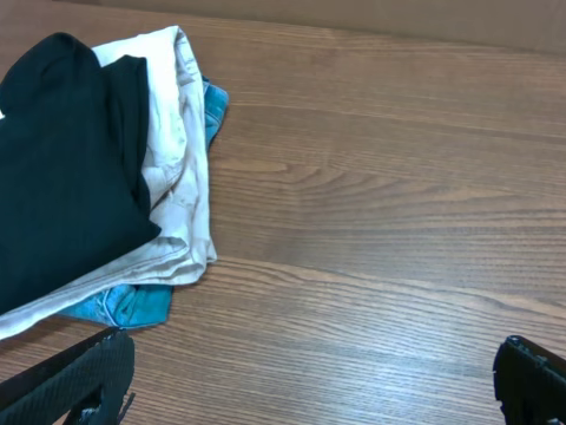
Question: How much does the wrist need to advance for the fingertips to be even with the blue garment at (131, 306) (m)? Reply in plain English.
Answer: Around 0.191 metres to go.

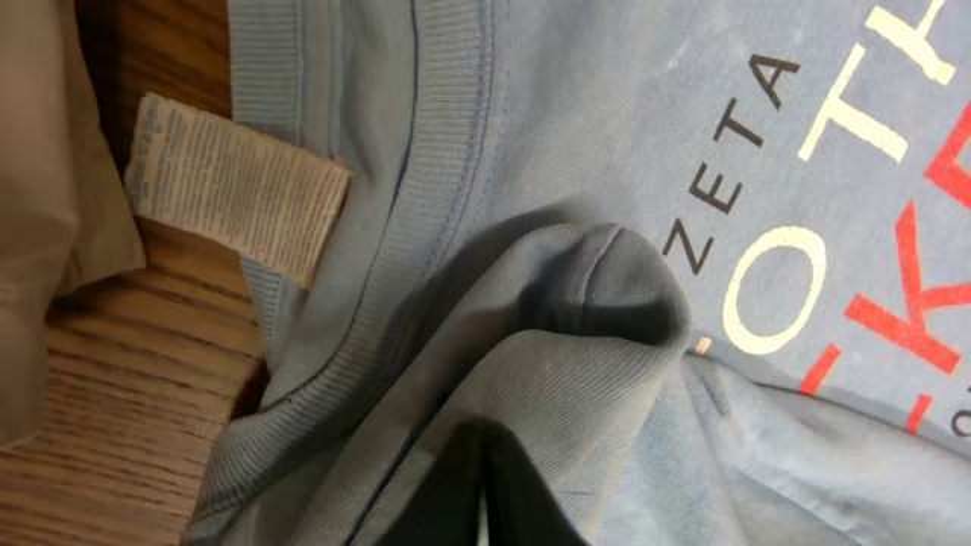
Question: How much does the wrist need to advance for the fingertips to be even with the beige garment at (62, 196) (m)? Reply in plain English.
Answer: Around 0.013 metres to go.

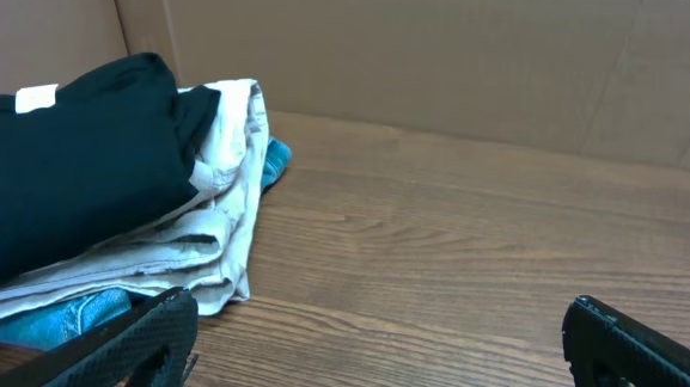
Question: How much does the wrist need to advance for the fingertips to be even with the blue garment at (38, 329) (m)? Reply in plain English.
Answer: Around 0.091 metres to go.

